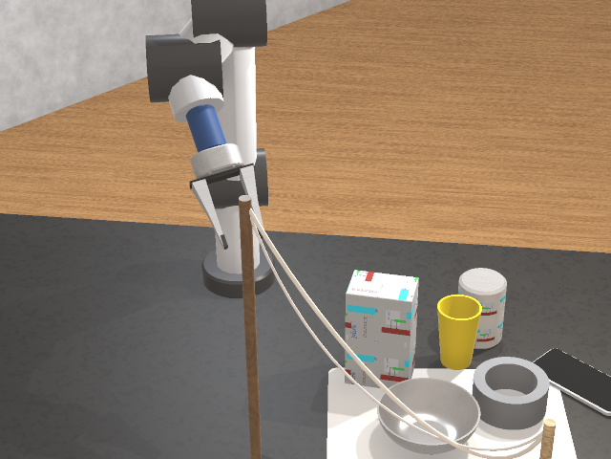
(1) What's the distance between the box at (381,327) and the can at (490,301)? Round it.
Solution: Roughly 0.2 metres
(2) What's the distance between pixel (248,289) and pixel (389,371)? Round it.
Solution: Roughly 0.4 metres
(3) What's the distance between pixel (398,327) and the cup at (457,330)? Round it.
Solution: Roughly 0.1 metres
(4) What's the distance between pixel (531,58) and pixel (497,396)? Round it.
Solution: Roughly 3.0 metres
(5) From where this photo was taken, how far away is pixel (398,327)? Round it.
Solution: Roughly 1.7 metres
